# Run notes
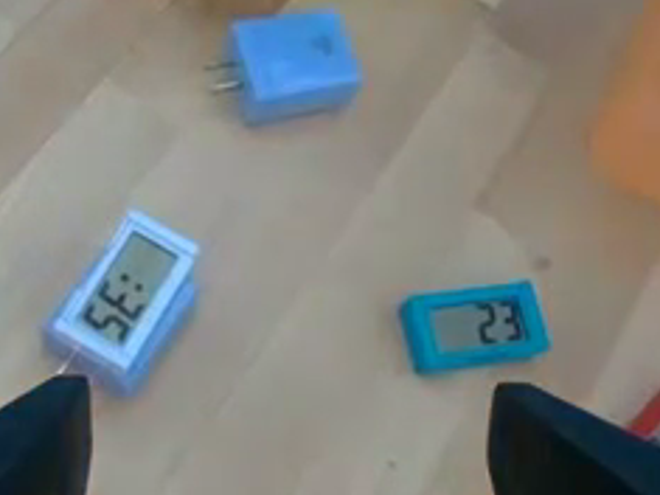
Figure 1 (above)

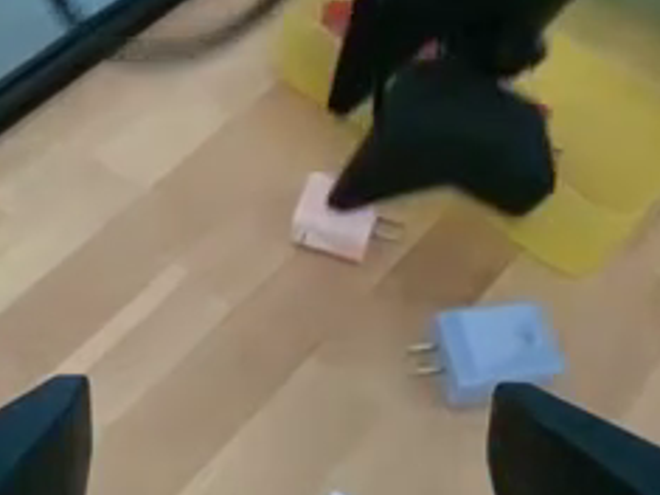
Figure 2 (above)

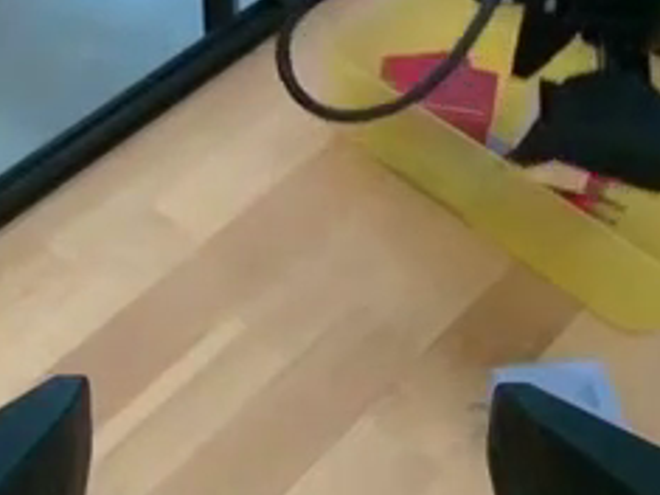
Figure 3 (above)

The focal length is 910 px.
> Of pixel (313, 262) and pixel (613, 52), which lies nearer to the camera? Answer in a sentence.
The closer one is pixel (613, 52).
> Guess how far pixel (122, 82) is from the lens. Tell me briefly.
Around 184.4 centimetres.
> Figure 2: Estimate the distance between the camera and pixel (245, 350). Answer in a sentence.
It's roughly 48.0 centimetres from the lens.
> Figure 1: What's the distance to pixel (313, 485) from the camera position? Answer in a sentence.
I'd say 39.9 centimetres.
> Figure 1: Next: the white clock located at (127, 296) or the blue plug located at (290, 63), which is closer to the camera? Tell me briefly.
Should be the white clock.
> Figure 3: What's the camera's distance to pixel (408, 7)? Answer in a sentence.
Its depth is about 61.6 centimetres.
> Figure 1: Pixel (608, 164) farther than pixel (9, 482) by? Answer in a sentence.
Pixel (608, 164) is 42.7 centimetres farther back.
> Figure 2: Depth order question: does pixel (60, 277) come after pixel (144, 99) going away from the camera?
no
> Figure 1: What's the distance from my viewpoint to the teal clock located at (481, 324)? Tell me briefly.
About 43.6 centimetres from the camera.
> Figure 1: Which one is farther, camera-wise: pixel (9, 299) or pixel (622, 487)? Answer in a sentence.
Pixel (9, 299) lies farther out.
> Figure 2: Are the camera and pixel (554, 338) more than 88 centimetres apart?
no
